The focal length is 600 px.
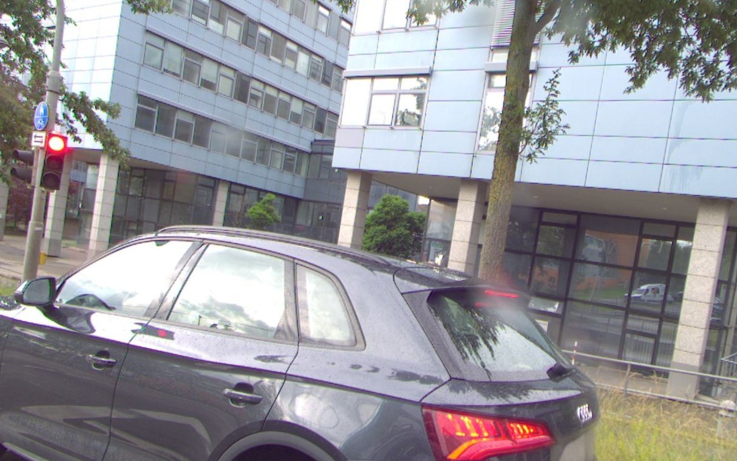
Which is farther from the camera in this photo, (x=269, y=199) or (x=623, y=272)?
(x=269, y=199)

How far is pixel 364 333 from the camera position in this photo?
239 centimetres

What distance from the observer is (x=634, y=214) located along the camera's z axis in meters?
21.4

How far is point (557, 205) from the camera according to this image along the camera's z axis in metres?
22.8

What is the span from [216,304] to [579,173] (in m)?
16.0

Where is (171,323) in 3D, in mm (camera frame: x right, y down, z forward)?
(-961, 439, 2987)

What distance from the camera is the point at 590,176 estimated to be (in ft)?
56.8

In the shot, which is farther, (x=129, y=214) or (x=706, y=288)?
(x=129, y=214)

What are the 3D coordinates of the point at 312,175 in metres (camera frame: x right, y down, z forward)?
(-4.17, -3.98, 46.62)

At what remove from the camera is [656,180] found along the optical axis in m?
16.2

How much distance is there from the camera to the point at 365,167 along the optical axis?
73.5 ft

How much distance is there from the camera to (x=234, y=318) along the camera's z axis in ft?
11.0

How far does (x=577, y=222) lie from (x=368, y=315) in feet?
79.6

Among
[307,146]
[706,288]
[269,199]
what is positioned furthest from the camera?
[307,146]

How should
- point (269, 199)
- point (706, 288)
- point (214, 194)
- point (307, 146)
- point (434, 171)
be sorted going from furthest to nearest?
point (307, 146) > point (214, 194) > point (269, 199) > point (434, 171) > point (706, 288)

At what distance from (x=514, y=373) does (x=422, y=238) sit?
29.1 metres

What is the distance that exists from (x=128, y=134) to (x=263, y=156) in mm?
11680

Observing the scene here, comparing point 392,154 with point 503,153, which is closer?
point 503,153

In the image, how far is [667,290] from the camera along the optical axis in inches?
841

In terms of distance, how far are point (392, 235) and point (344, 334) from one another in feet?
87.9

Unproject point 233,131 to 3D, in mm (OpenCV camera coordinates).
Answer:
(-8496, -6024, 39714)

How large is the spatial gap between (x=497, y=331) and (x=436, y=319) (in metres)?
1.10

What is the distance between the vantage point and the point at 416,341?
2284 millimetres
